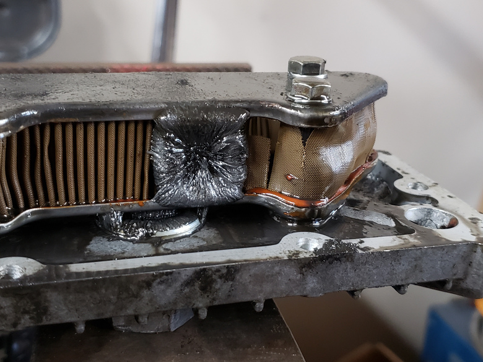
1. Please estimate how far the silver bolt located at (311, 89) lies from the magnet with shavings located at (199, 156).
38 millimeters.
2. How far away does the bolt hole in flange located at (431, 218) sit from the point where this was shot?
191 millimeters.
3. What's the distance from my viewpoint to the silver bolt located at (311, 89)?
168 millimeters.
